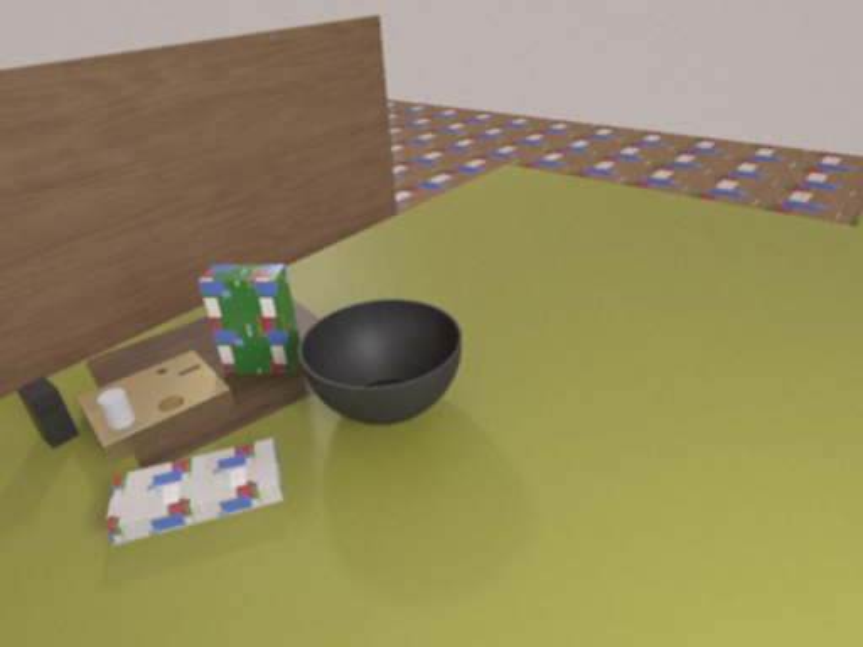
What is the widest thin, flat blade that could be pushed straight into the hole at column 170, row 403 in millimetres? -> 24
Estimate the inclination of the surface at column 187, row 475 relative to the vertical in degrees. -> 90
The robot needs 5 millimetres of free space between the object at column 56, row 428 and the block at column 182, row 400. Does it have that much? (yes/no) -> yes
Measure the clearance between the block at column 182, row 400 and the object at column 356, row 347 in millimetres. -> 88
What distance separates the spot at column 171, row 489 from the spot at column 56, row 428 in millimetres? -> 166
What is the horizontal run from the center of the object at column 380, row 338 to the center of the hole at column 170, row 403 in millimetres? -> 211
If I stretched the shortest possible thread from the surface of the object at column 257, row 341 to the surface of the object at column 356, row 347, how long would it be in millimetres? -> 43
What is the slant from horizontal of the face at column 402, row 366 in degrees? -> 43
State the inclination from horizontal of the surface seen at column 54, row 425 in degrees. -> 90
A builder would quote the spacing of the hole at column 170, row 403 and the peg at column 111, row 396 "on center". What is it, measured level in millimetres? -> 45
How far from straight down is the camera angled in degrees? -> 58
